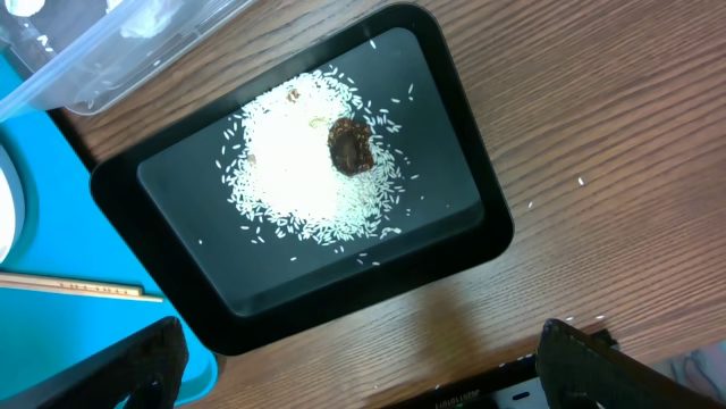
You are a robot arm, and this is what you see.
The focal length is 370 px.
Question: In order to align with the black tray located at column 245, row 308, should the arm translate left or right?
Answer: left

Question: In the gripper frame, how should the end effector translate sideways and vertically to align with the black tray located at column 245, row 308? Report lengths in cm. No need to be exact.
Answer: left by 11, down by 16

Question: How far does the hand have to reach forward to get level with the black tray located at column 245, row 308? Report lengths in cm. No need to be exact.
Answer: 20

